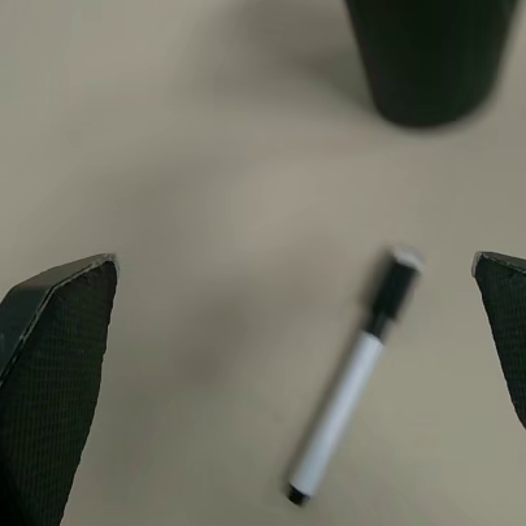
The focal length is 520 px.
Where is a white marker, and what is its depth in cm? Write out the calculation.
Pixel: (405, 264)
Endpoints: (296, 503), (411, 250)
Apparent span = sqrt((411 - 296)**2 + (503 - 250)**2) = 278 px
True span ~ 10.5 cm
Distance from the camera = focal length * true span / apparent span = 520 * 10.5 / 278 = 19.6 cm
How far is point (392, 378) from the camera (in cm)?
19.1
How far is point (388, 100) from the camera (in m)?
0.223
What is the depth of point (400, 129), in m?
0.230
